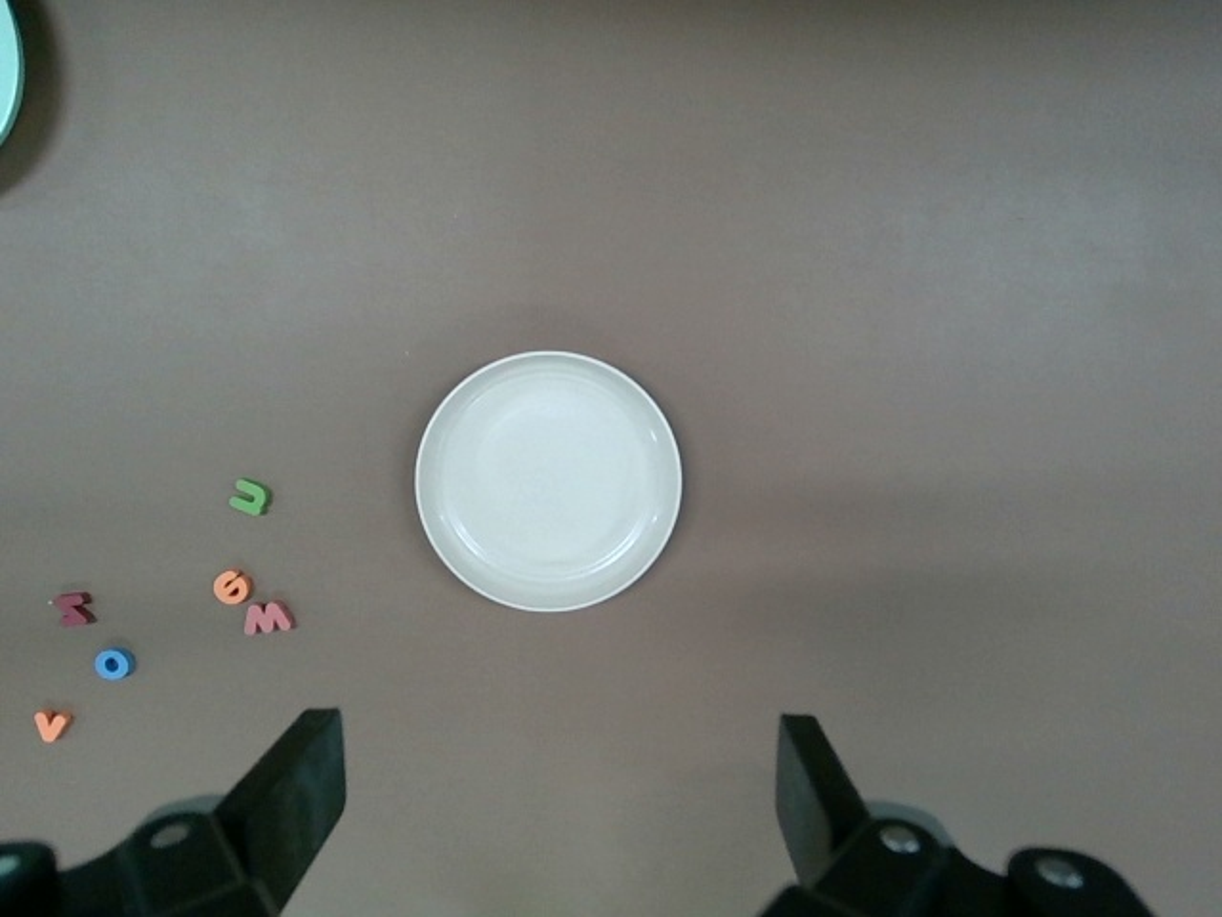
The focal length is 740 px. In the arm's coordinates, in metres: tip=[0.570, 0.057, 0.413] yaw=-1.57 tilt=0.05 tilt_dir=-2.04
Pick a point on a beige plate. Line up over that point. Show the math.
Beige plate: at (548, 480)
Spot straight below the gripper: (572, 465)
Offset right in the picture ≈ -0.019 m
Offset up in the picture ≈ -0.011 m
Picture right, in the arm's axes = (cos(yaw), sin(yaw)) = (cos(-1.57), sin(-1.57)) = (0.001, -1.000)
Picture up, in the arm's axes = (-sin(yaw), cos(yaw)) = (1.000, 0.001)
Move = offset right * picture right + offset up * picture up = -0.019 * (0.001, -1.000) + (-0.011) * (1.000, 0.001) = (-0.011, 0.019) m
New position = tip + move = (0.570, 0.057) + (-0.011, 0.019) = (0.559, 0.076) m
Length of the move = sqrt((-0.011)^2 + 0.019^2) = 0.022 m
Lined up before the move (within 0.02 m)? 0.022 >= 0.02, so no
